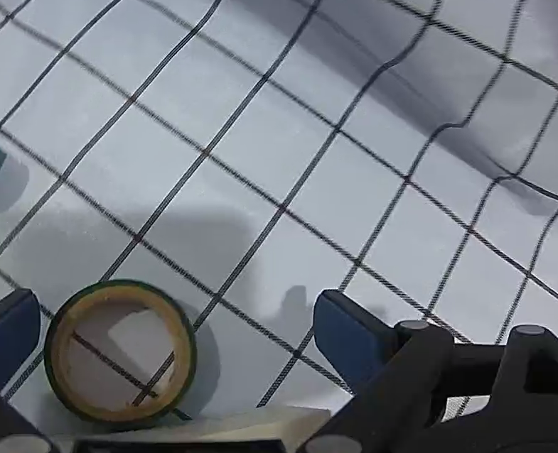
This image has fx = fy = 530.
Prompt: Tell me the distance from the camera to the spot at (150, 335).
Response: In this image, the depth of the spot at (150, 335) is roughly 16.4 cm.

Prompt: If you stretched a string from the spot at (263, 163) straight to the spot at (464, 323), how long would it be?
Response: The direct distance between the spot at (263, 163) and the spot at (464, 323) works out to 9.8 cm.

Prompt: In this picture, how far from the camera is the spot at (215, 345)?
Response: In this image, the depth of the spot at (215, 345) is roughly 17.2 cm.

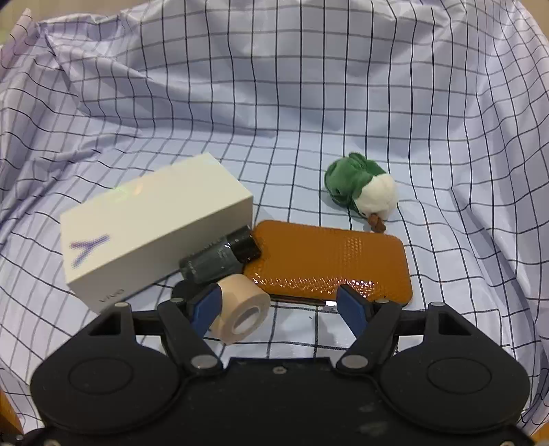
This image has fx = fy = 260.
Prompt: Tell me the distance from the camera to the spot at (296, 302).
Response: In this image, the depth of the spot at (296, 302) is roughly 20.3 cm.

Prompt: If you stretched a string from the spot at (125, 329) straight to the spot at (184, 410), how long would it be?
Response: The direct distance between the spot at (125, 329) and the spot at (184, 410) works out to 3.8 cm.

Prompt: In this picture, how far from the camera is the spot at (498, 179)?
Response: In this image, the depth of the spot at (498, 179) is roughly 24.2 cm.

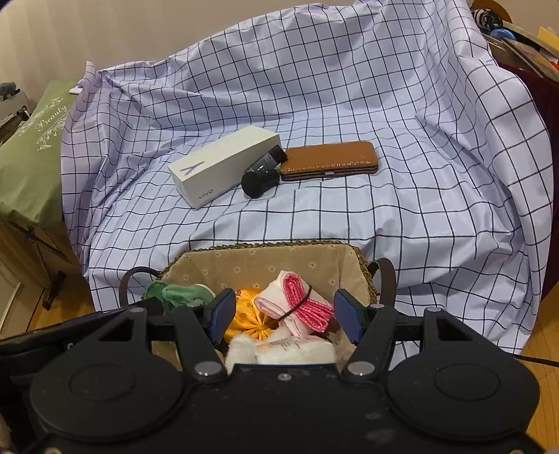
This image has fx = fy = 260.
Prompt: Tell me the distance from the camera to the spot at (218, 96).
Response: In this image, the depth of the spot at (218, 96) is roughly 52.4 cm.

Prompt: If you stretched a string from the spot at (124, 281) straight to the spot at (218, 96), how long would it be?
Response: The direct distance between the spot at (124, 281) and the spot at (218, 96) works out to 46.1 cm.

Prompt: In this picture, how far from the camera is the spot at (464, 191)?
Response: In this image, the depth of the spot at (464, 191) is roughly 28.1 cm.

